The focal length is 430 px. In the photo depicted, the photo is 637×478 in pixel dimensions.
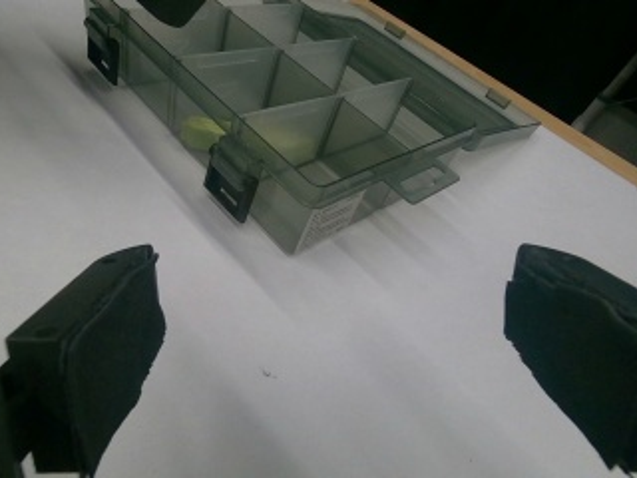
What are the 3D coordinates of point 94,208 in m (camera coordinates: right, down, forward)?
(-0.093, -0.013, 0.175)

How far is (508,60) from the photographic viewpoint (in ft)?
6.286

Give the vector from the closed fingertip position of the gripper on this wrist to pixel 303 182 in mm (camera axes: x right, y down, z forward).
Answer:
(-8, -28, 48)

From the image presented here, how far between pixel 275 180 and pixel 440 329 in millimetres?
95

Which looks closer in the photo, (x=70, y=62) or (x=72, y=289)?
(x=72, y=289)

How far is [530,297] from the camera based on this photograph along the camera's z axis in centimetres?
8.7

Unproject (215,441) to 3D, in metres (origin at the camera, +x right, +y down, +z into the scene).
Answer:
(-0.031, 0.062, 0.130)

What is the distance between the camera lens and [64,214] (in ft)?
0.551

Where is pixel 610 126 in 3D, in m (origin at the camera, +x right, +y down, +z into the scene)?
(0.956, -0.370, 1.470)

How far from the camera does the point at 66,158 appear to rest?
0.618ft

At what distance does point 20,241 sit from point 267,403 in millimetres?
108

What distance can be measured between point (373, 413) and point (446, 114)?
0.568 feet

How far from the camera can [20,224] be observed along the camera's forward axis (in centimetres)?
15.8

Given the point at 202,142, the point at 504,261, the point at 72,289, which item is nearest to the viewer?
the point at 72,289

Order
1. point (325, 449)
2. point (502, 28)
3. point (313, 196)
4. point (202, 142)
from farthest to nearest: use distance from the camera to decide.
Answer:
point (502, 28) > point (202, 142) > point (313, 196) > point (325, 449)

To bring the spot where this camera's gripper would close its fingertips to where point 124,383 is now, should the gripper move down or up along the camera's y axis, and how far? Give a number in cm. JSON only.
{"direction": "down", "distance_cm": 1.9}

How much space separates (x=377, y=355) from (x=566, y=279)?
0.101 metres

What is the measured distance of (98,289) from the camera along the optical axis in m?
0.070

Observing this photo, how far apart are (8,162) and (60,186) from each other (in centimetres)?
2.5

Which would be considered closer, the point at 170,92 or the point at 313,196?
the point at 313,196

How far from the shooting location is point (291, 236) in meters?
0.183

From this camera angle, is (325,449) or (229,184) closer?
(325,449)

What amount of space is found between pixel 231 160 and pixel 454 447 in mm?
136

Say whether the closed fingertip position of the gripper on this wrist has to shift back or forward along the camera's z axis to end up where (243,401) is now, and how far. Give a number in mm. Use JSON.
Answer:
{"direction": "forward", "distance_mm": 29}

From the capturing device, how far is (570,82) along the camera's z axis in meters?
1.826

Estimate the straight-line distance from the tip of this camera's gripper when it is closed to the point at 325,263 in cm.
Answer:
8.2

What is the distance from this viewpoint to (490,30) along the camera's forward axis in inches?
74.59
